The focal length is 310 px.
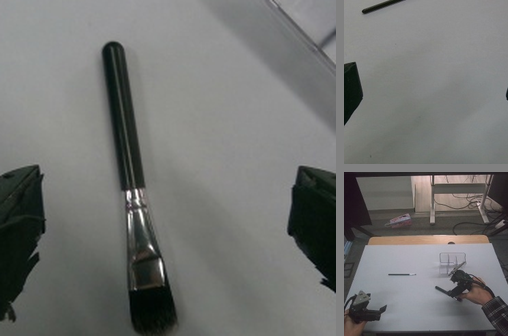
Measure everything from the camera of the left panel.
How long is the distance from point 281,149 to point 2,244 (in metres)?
0.134

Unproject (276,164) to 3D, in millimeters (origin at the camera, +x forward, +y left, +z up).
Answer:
(160, -52, 1)

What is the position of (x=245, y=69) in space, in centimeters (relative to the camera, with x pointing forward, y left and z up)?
(16.4, -3.9, 5.0)

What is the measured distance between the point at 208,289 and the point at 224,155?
65 mm

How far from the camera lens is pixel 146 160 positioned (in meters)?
0.156

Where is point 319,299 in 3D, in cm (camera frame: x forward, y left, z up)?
(15.4, -7.0, -6.2)

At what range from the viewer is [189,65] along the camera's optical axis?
6.40 inches

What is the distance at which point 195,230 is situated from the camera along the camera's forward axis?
0.153m

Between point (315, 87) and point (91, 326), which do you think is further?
point (315, 87)

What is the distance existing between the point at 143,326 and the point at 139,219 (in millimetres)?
49

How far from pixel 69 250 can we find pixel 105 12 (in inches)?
4.91

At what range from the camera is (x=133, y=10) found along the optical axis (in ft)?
0.539

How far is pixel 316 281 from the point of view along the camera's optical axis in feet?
0.508

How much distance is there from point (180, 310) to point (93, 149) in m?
0.089

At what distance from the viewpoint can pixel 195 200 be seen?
0.155 meters

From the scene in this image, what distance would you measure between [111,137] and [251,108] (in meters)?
0.072

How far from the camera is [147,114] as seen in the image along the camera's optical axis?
0.158 metres

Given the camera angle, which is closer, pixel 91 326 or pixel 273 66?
pixel 91 326

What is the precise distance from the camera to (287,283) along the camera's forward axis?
15.4cm

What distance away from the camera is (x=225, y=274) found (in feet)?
0.498
